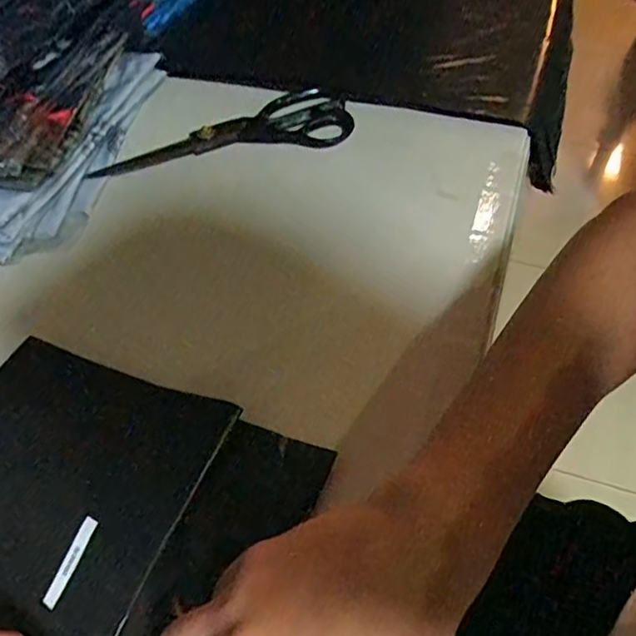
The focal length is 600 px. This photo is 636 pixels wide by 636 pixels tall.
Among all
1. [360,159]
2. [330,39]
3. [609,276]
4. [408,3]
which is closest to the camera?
[609,276]

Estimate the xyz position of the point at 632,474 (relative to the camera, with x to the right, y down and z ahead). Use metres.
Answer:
(0.586, 0.291, 1.117)

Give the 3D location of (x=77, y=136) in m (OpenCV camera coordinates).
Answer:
(-0.196, -0.147, 0.488)

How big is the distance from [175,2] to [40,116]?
281 millimetres

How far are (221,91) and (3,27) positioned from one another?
22.5 centimetres

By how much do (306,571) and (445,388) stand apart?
161 millimetres

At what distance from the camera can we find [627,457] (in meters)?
1.110

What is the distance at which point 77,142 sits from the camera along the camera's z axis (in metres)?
0.488

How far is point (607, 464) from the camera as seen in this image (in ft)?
3.668

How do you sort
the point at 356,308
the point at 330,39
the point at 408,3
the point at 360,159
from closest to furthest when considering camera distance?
the point at 356,308, the point at 360,159, the point at 408,3, the point at 330,39

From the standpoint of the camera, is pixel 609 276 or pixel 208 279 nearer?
pixel 609 276

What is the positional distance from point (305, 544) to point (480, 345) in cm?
19.1

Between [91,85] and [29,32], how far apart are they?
8.1cm

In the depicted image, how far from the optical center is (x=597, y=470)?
1126 millimetres

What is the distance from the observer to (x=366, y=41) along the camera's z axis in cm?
94.4

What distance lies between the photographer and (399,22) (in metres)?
0.849

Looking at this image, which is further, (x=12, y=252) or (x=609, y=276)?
(x=12, y=252)

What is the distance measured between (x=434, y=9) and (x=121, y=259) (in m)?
0.540

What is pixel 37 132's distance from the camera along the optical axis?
44.2 cm

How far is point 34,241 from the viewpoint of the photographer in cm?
46.3

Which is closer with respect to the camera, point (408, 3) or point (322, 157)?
point (322, 157)

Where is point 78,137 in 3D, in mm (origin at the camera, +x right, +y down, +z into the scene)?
(-195, -147, 489)

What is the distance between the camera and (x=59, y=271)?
1.508 ft
